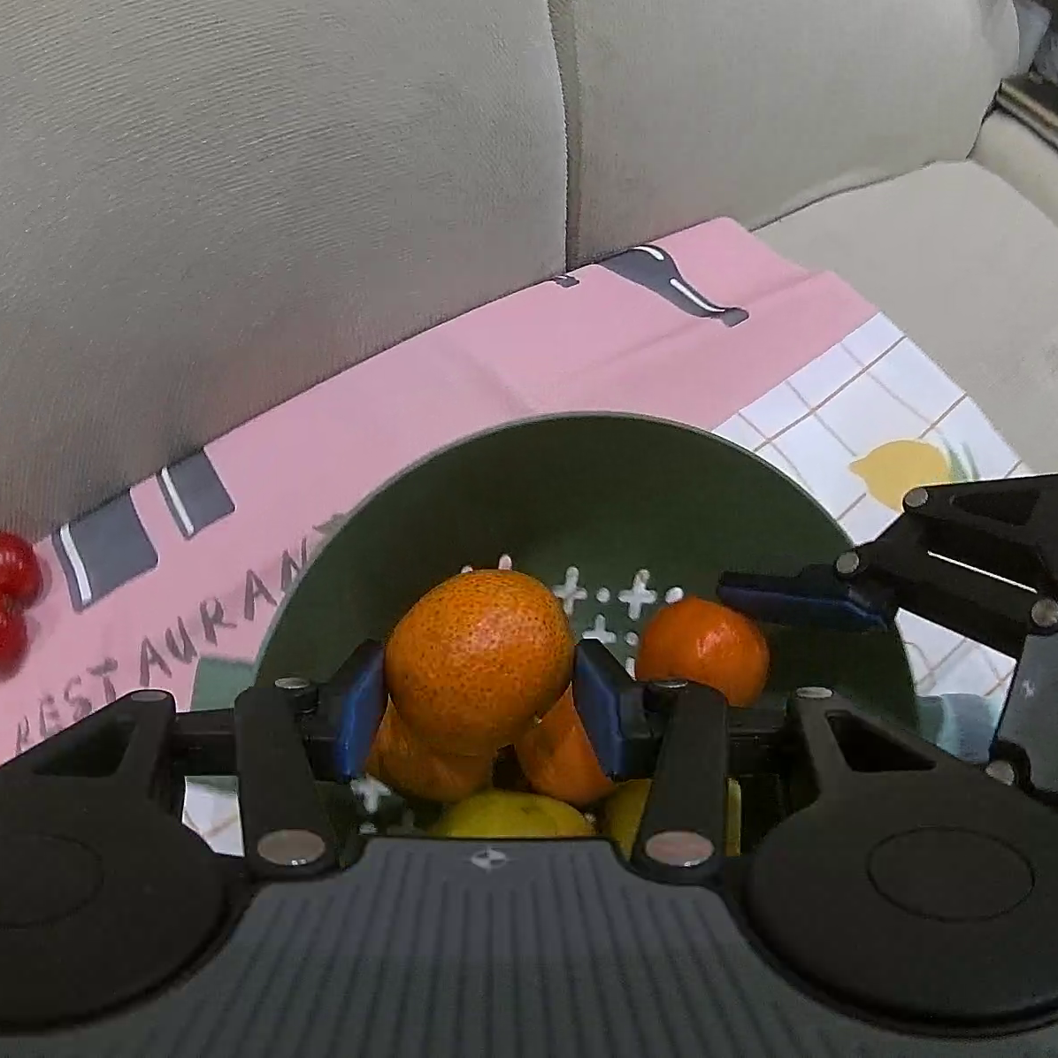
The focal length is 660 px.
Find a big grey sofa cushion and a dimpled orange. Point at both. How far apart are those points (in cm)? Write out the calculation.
Big grey sofa cushion: at (112, 177), depth ≈ 19.3 cm
Dimpled orange: at (481, 656), depth ≈ 13.7 cm
Gap across the image ≈ 20.3 cm
Depth gap = 19.3 − 13.7 = 5.6 cm
Straight-line distance = √(gap across the image² + depth gap²) = √(20.3² + 5.6²) = 21.1 cm
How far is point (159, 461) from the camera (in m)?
0.268
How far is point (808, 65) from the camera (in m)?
0.363
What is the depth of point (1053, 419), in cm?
32.8
